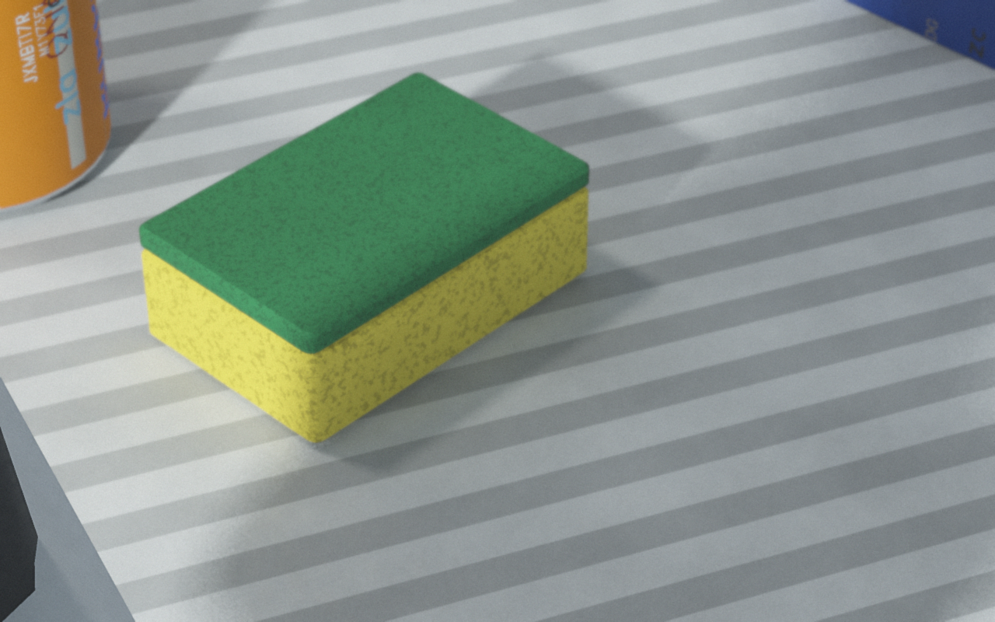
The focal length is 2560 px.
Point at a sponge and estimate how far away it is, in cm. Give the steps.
Pixel: (364, 253)
Edges: (190, 359), (536, 135)
Size in pixels = √((536 − 190)² + (359 − 135)²) = 412 px
Physical size ≈ 9.6 cm
Depth = focal length × physical size / size in pixels = 2560 × 9.6 / 412 = 59.7 cm
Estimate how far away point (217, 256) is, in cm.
55.8
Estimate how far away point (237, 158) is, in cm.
64.2
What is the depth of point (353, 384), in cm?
55.4
